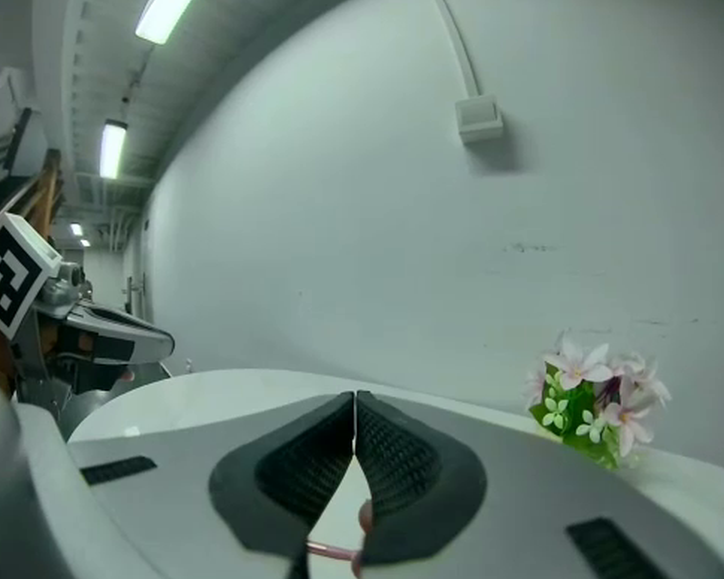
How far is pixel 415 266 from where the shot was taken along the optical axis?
0.474m

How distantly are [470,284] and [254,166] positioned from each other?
2.912ft

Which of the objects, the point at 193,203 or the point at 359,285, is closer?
the point at 359,285

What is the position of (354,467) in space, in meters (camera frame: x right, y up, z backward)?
(-0.010, -0.247, -0.269)

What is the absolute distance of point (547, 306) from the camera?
1.124 ft

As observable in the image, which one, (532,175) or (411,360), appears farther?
(411,360)

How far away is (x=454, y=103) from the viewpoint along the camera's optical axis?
39.4cm

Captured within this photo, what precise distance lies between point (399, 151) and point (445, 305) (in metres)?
0.366

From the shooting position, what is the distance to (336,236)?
582 mm

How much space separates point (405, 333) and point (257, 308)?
56.9 cm

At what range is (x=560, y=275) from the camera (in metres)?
0.327

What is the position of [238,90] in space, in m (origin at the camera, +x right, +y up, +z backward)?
(-0.692, 1.107, -0.903)

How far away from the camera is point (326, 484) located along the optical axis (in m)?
0.082

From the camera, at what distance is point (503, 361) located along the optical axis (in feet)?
1.262

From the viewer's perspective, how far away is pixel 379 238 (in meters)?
0.515

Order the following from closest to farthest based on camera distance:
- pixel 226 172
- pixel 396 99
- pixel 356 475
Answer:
pixel 356 475 → pixel 396 99 → pixel 226 172

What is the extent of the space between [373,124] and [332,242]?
33.2 centimetres
